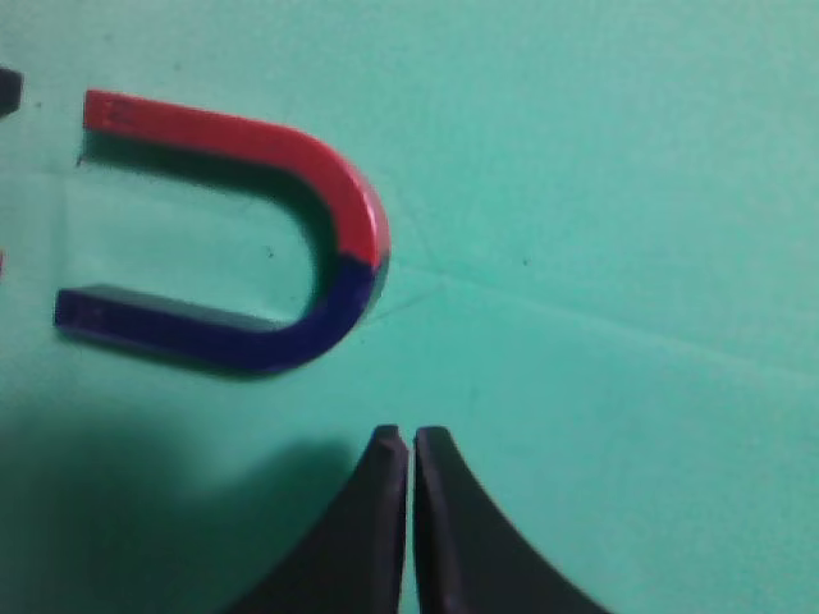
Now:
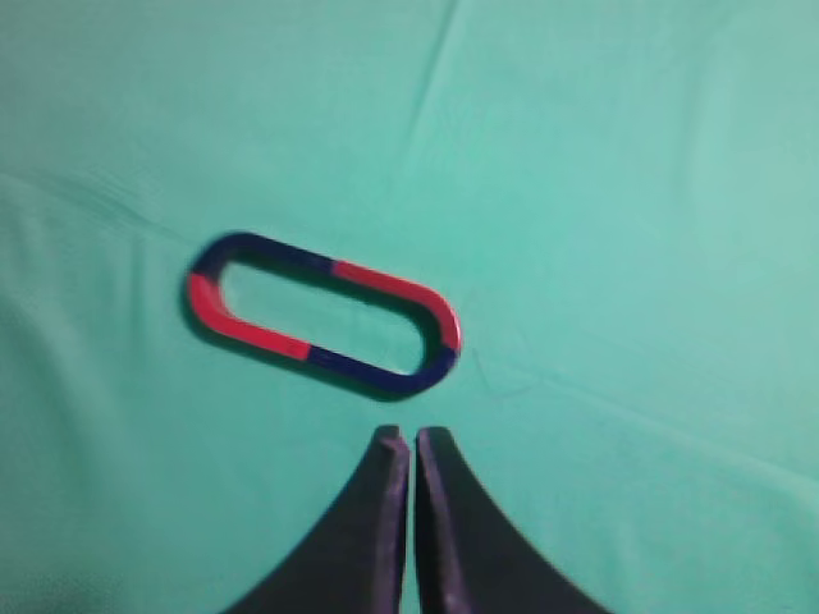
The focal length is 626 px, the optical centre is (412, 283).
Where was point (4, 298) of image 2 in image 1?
out of view
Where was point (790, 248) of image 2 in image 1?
out of view
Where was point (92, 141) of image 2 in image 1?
out of view
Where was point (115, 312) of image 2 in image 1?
out of view
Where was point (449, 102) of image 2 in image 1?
out of view
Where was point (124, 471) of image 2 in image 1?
out of view
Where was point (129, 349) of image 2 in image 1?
out of view
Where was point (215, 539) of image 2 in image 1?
out of view
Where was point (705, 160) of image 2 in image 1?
out of view
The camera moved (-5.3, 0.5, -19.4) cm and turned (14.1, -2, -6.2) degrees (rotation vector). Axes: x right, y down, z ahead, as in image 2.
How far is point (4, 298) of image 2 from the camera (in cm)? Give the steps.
Same point in image 1: out of view, so can't triangulate
Depth by eye ≈ 44.9 cm
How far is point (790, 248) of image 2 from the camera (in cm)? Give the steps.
Same point in image 1: out of view, so can't triangulate
Depth by eye ≈ 39.7 cm
